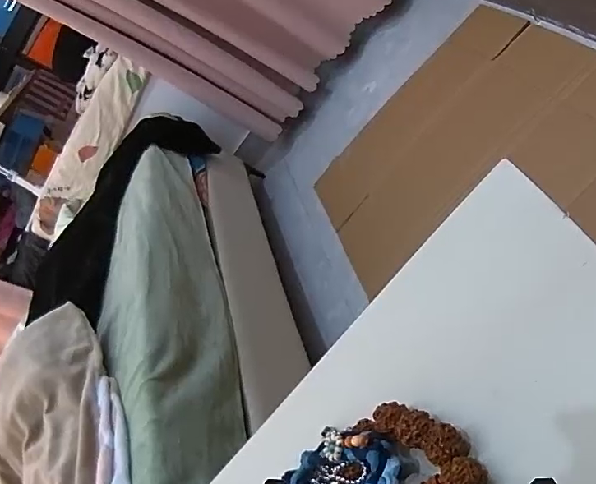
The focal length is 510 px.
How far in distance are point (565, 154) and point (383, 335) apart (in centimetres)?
65.5

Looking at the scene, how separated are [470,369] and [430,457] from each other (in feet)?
0.148

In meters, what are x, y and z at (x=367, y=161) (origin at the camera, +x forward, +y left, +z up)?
(1.237, -0.165, 0.201)

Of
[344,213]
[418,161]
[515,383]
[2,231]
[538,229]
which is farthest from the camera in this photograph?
[2,231]

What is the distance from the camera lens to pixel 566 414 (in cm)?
16.4

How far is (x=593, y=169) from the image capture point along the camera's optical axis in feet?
2.284

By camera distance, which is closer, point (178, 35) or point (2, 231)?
point (178, 35)

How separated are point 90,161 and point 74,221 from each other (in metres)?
0.485

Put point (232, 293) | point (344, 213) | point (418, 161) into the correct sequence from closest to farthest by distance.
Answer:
point (232, 293) → point (418, 161) → point (344, 213)

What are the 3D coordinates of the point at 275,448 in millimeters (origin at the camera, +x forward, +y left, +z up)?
(312, 17, -133)

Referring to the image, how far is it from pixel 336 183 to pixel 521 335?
3.712 ft

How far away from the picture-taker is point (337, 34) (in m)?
1.542

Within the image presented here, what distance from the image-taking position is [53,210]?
67.55 inches

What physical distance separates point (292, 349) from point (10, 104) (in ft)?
5.340

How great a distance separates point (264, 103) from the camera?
61.77 inches

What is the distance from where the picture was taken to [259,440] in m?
0.330

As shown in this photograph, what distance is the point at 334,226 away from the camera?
1.228 m

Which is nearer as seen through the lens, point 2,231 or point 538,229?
point 538,229

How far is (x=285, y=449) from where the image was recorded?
0.302 m

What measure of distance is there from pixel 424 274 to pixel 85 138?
164.0 cm

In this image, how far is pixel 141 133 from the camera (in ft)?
4.251

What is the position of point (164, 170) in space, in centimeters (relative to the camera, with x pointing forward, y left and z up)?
(119.7, 32.6, 18.2)

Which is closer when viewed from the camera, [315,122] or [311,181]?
[311,181]
